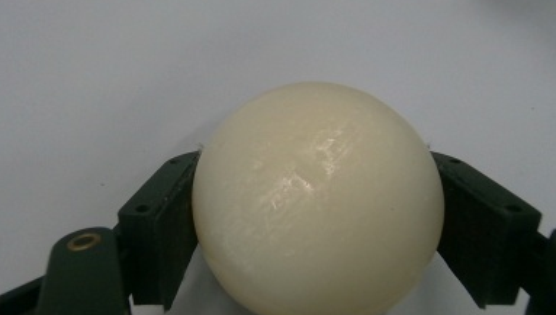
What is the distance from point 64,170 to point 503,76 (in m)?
0.18

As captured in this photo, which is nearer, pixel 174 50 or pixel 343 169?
pixel 343 169

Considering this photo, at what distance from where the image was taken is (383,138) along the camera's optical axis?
0.231 feet

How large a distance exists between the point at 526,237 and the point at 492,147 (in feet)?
0.23

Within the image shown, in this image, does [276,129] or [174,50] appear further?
[174,50]

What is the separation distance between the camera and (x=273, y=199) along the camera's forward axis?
6.4 centimetres

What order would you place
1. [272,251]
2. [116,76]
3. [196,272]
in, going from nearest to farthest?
[272,251]
[196,272]
[116,76]

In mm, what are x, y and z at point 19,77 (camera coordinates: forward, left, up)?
(131, 109, 34)

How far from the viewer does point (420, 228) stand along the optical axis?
6.7 centimetres

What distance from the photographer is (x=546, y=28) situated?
0.14m

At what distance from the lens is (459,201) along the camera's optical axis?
76mm

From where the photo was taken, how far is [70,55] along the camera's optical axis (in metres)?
0.14

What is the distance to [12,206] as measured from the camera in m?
0.11

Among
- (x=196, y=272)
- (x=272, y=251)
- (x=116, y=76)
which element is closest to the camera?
(x=272, y=251)

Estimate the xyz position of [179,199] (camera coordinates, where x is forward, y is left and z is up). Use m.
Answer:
(0.074, 0.023, -0.010)

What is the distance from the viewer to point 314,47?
0.14m

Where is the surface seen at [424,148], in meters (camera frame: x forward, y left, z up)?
(0.075, -0.035, 0.002)

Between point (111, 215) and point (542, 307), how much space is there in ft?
0.39

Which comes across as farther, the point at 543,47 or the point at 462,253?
the point at 543,47

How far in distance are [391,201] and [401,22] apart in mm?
113

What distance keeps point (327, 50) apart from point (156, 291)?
115 millimetres

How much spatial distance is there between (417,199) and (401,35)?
102 millimetres

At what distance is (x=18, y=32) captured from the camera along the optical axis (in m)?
0.14
